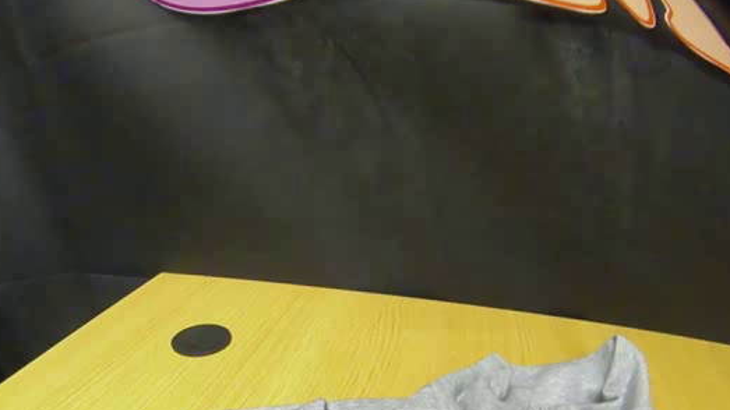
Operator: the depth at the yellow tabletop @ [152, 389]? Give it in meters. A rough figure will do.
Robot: 0.28
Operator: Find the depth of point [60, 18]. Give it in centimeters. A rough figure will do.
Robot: 40
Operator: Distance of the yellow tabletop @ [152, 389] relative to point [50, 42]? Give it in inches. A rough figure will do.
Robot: 18
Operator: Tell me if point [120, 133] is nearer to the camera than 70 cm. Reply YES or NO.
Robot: YES
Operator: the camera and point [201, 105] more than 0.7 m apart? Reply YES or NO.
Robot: NO
